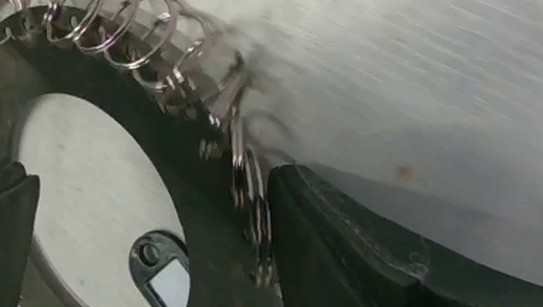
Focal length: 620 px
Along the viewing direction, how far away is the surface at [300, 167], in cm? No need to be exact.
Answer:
14 centimetres
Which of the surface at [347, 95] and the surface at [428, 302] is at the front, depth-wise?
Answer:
The surface at [428, 302]
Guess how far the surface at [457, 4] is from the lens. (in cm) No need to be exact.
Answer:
12 centimetres
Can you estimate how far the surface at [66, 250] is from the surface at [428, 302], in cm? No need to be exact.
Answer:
17 centimetres
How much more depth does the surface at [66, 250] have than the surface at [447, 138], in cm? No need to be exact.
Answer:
8 centimetres
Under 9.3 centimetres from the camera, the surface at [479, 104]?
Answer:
No
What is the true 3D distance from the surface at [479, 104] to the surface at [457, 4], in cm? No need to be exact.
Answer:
2 centimetres
